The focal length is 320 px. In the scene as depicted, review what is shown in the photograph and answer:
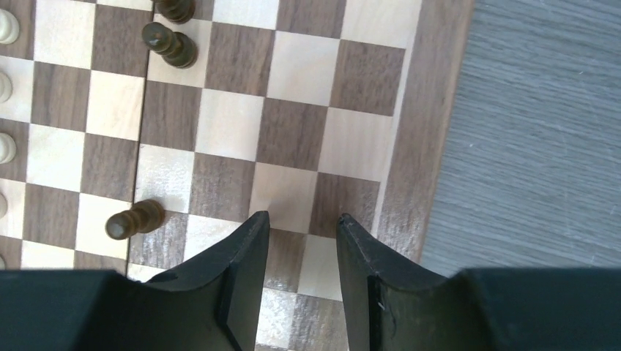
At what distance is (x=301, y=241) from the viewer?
0.498ft

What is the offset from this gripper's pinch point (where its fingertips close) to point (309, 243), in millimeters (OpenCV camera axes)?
(4, 12, 2)

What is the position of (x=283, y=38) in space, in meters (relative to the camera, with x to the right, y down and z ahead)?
(-0.011, -0.064, 0.142)

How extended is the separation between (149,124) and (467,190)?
0.17 m

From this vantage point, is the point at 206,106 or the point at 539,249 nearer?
the point at 206,106

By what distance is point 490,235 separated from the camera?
170mm

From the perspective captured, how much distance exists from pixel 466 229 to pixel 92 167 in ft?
0.64

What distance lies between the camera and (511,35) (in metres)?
0.16

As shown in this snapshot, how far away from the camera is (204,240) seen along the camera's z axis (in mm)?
155

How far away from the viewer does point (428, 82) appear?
0.14m

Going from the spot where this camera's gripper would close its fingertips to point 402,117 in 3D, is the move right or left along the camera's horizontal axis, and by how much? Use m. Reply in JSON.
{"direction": "right", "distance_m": 0.046}

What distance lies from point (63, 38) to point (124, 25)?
1.21 inches

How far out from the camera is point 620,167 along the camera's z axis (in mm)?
162

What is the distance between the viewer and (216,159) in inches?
5.91

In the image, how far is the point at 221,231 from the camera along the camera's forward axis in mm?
154

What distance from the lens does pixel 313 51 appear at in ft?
0.47

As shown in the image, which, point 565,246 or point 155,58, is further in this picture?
point 565,246

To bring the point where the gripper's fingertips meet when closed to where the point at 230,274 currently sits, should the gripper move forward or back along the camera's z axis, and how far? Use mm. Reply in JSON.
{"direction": "back", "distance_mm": 73}

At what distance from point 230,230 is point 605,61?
8.04 inches

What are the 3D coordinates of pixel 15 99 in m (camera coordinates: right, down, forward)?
(-0.143, -0.039, 0.154)

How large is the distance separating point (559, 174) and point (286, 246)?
0.15 m

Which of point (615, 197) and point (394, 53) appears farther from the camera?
point (615, 197)

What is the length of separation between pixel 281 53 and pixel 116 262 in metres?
0.13

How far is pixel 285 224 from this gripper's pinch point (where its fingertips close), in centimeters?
0.8

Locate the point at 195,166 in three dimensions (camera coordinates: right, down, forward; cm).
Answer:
(-5.3, -0.6, 15.1)
